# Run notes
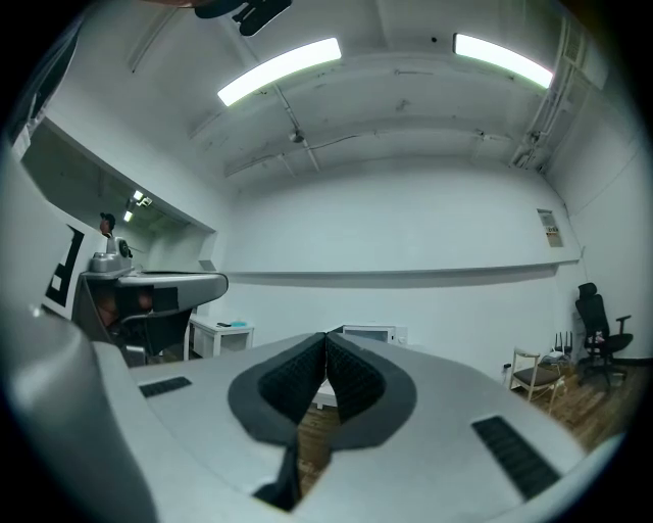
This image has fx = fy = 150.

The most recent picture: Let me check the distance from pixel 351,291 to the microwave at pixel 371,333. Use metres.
0.65
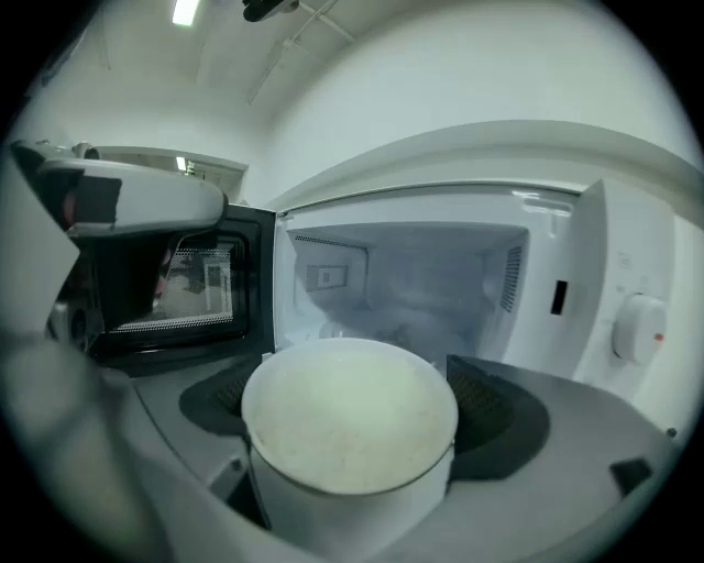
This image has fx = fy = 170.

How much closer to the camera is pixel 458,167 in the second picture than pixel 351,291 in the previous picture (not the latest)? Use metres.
1.00
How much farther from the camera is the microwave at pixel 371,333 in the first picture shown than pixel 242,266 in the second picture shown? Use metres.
0.67
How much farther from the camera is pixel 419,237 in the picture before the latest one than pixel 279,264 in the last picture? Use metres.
1.08
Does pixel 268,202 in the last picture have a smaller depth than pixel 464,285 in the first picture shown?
no
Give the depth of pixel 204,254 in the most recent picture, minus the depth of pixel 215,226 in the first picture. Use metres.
-1.89
